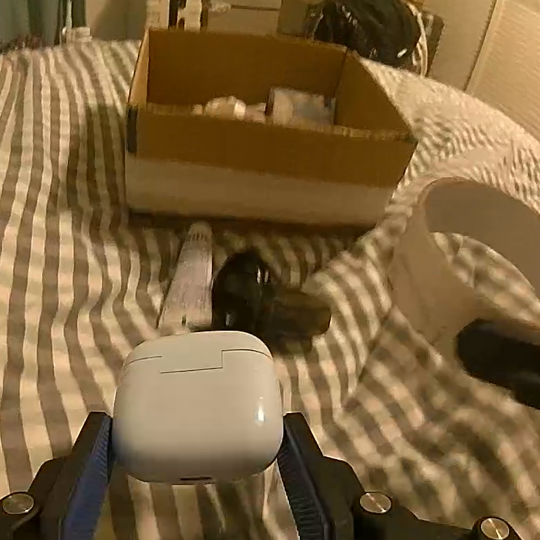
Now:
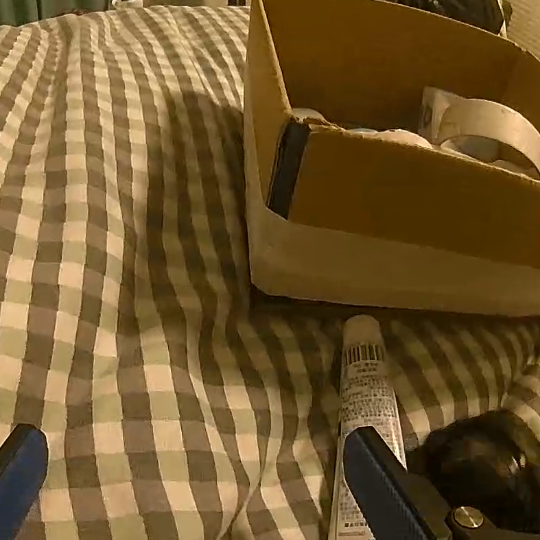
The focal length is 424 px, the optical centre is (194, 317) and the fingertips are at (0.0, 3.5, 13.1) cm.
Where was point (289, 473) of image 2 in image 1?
[143, 298]
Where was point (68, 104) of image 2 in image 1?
[22, 111]
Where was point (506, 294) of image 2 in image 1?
[304, 205]
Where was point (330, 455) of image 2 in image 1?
[167, 287]
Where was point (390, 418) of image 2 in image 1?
[204, 267]
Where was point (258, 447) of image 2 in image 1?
[121, 274]
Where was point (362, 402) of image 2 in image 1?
[189, 260]
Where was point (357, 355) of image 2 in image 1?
[189, 239]
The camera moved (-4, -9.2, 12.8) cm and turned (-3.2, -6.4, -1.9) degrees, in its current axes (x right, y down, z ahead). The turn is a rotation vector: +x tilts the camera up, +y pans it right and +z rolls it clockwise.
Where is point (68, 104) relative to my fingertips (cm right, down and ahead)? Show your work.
Match in image 1: (22, 111)
Lens distortion: too large to triangulate
Estimated depth ≈ 20.3 cm
Right of the camera ≈ -6.9 cm
Down from the camera ≈ -11.6 cm
From the fingertips = (right, down, depth) - fingertips = (-6.9, -11.6, 20.3) - (0.0, 3.5, 13.1) = (-6.9, -15.1, 7.2) cm
If I closed now, would that point be between the fingertips? no
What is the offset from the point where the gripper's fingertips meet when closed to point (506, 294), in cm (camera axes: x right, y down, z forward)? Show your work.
Match in image 1: (304, 205)
Lens distortion: too large to triangulate
Estimated depth ≈ 16.9 cm
Right of the camera ≈ 15.6 cm
Down from the camera ≈ -1.2 cm
From the fingertips = (right, down, depth) - fingertips = (15.6, -1.2, 16.9) - (0.0, 3.5, 13.1) = (15.6, -4.7, 3.8) cm
If I closed now, would that point be between the fingertips? no
